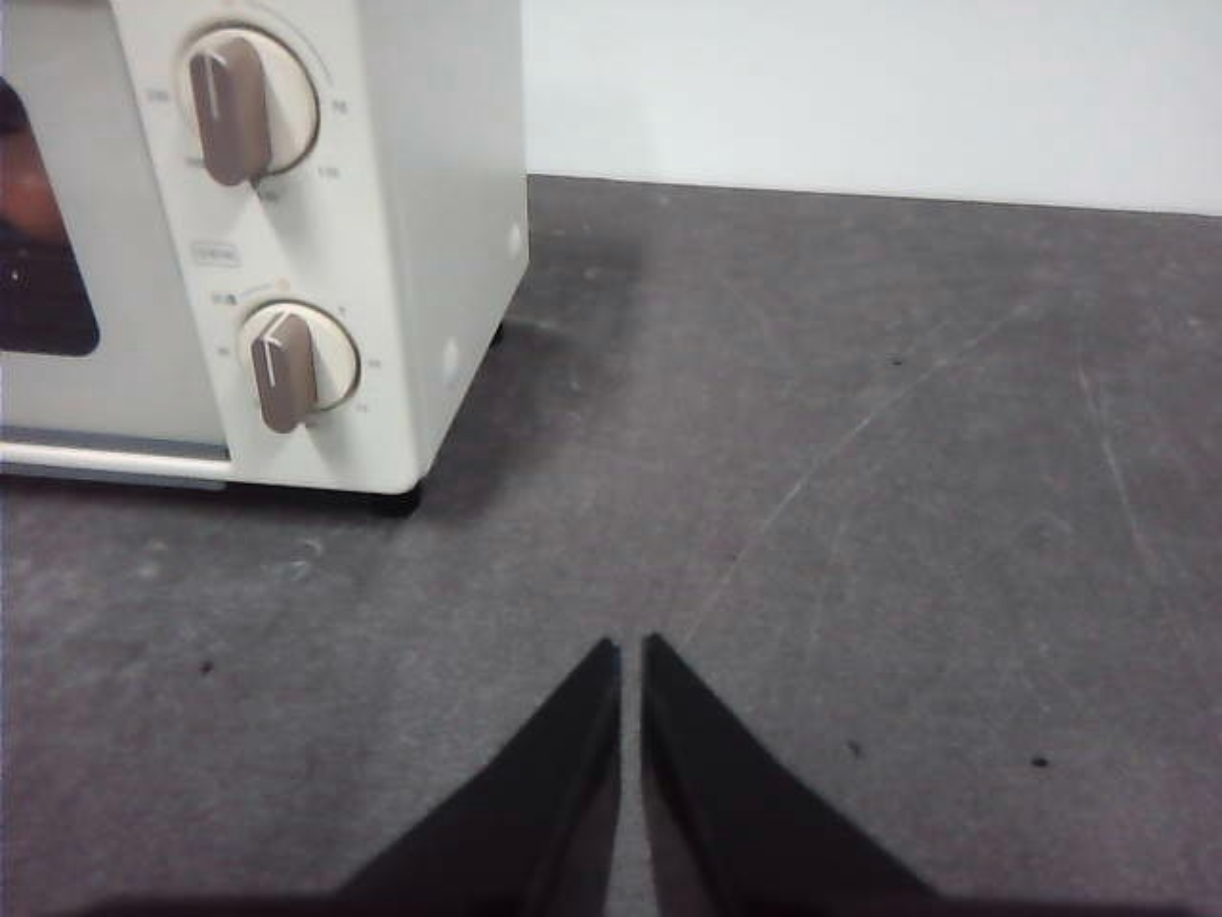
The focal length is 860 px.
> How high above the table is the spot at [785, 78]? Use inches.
3.2
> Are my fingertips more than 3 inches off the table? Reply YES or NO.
YES
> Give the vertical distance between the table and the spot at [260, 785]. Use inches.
0.0
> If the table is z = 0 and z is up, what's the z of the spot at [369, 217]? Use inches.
4.9
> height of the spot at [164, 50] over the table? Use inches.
6.4
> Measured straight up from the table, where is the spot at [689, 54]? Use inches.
3.7
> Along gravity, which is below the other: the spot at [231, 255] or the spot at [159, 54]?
spot at [231, 255]
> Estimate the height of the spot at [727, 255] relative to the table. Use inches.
0.0
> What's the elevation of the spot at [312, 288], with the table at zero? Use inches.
4.0
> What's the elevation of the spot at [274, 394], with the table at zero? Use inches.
3.0
